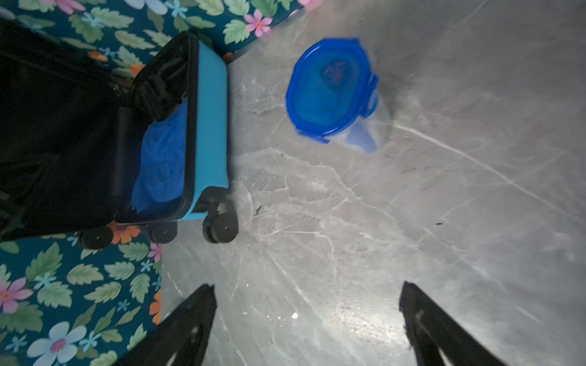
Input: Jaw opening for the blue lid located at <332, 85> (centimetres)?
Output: 8.2 centimetres
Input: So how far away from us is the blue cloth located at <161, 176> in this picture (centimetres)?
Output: 50.7 centimetres
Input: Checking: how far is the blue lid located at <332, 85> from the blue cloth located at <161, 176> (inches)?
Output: 19.9 inches
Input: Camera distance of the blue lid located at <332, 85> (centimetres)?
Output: 18.3 centimetres
